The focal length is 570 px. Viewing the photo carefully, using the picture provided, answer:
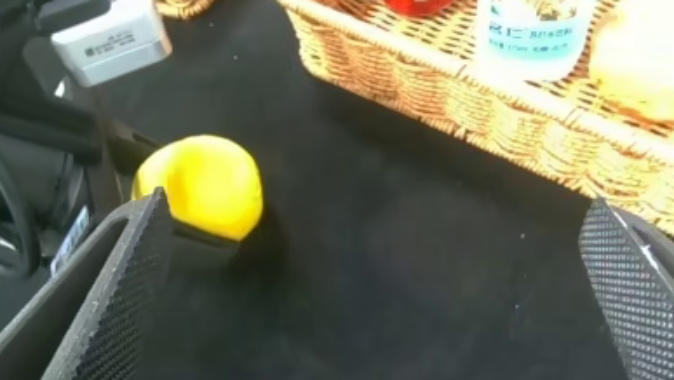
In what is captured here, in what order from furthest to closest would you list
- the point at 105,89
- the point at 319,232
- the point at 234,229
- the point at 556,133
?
the point at 105,89 > the point at 319,232 > the point at 234,229 > the point at 556,133

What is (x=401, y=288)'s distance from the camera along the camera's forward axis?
12.03 inches

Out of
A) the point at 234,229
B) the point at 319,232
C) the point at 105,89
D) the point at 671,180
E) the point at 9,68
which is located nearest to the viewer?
the point at 9,68

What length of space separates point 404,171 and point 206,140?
115 mm

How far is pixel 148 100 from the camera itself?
40.2 centimetres

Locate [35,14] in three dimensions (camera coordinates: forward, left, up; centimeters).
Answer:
(22.1, 11.5, 6.6)

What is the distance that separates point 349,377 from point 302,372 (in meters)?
0.026

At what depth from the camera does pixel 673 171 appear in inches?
9.66

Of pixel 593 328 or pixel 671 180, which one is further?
pixel 593 328

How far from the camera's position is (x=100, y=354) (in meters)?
0.089

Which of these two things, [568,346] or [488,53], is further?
[488,53]

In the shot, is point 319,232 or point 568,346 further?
point 319,232

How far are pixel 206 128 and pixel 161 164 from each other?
8.7cm

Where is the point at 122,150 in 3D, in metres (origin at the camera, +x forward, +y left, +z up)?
(0.313, 0.118, 0.021)

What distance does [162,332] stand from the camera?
32.4cm

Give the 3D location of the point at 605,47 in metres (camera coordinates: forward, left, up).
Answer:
(0.300, -0.139, 0.073)

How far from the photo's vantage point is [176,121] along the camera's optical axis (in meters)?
0.389

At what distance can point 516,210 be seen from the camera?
12.28 inches

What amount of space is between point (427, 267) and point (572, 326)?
0.079 m

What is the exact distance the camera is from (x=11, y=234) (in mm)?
248

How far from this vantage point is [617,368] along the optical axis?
0.870 feet

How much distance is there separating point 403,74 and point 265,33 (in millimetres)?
134

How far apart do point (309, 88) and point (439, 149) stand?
98 mm
